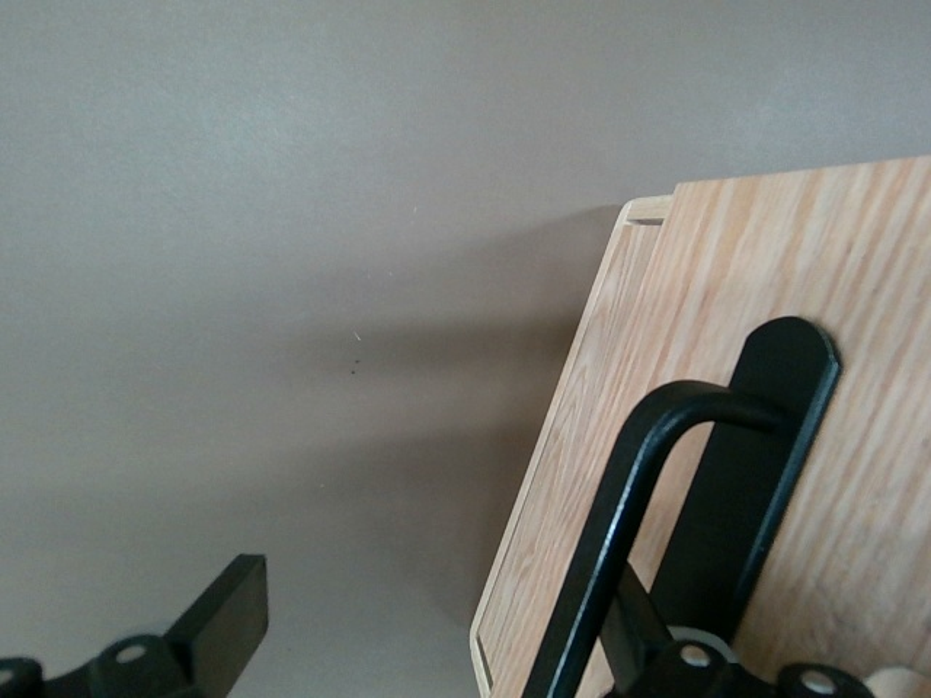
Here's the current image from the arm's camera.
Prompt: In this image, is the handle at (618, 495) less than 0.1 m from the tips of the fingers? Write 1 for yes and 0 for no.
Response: 1

